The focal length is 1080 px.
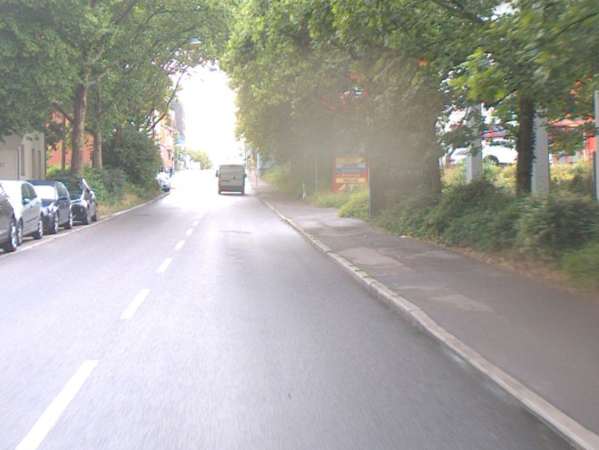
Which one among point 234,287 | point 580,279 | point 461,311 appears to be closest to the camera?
point 461,311

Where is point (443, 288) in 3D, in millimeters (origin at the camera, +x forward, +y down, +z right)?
(14609, 809, 1935)

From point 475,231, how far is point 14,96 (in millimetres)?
21642

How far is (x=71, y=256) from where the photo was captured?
2122 cm

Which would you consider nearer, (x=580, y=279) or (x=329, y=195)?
(x=580, y=279)

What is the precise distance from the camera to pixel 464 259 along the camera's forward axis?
62.2 feet

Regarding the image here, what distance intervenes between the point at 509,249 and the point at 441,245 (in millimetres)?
3695

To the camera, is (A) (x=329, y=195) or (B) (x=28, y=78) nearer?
(B) (x=28, y=78)

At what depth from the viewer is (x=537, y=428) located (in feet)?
22.5

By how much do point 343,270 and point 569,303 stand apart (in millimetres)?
6650

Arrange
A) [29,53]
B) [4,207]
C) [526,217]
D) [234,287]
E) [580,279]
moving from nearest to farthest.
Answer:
1. [580,279]
2. [234,287]
3. [526,217]
4. [4,207]
5. [29,53]

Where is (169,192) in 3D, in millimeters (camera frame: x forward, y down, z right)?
(77941, -2205, -9401)

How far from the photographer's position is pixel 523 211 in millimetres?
19298

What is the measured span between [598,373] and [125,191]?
43.7 meters

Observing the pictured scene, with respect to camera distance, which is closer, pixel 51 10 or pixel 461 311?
pixel 461 311

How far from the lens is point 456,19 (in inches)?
931

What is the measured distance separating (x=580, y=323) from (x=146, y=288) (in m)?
6.40

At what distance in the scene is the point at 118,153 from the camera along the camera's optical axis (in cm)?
6089

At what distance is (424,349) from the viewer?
33.1 feet

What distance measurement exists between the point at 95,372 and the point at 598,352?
422cm

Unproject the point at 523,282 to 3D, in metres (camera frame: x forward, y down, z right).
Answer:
(15.04, 0.75, 3.09)

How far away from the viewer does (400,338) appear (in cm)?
1094

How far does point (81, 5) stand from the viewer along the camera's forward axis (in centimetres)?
3935
